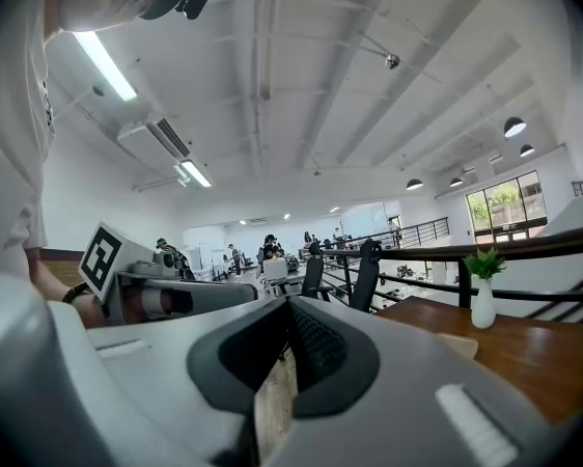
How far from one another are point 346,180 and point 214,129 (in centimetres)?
410.3

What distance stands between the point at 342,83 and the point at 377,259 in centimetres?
273.4

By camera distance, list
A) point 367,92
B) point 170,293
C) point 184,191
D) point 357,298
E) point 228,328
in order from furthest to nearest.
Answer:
point 184,191 → point 367,92 → point 357,298 → point 170,293 → point 228,328

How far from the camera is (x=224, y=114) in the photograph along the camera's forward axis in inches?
87.97

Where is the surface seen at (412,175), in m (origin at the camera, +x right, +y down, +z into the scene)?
(4.476, -2.054, 4.727)

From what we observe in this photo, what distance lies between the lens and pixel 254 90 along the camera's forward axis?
1778 millimetres

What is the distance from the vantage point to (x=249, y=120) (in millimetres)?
2391

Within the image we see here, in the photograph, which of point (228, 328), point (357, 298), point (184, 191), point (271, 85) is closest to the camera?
point (228, 328)

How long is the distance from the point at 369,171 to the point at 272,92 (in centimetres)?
417.8

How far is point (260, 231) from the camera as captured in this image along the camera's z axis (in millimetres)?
5295

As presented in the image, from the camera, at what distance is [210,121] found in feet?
7.54

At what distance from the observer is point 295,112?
8.652ft

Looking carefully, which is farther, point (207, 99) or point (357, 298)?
point (207, 99)

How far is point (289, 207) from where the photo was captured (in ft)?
16.25

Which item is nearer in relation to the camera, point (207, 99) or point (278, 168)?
point (207, 99)

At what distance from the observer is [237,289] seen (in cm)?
14.3

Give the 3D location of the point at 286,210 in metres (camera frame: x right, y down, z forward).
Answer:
(-0.150, -0.743, 4.953)

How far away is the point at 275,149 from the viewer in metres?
3.79

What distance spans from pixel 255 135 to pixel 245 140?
0.43m

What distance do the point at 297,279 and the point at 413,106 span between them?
14.813 ft

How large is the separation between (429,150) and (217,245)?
313.65 inches

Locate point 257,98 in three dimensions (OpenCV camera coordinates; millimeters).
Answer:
(-520, -2054, 1883)
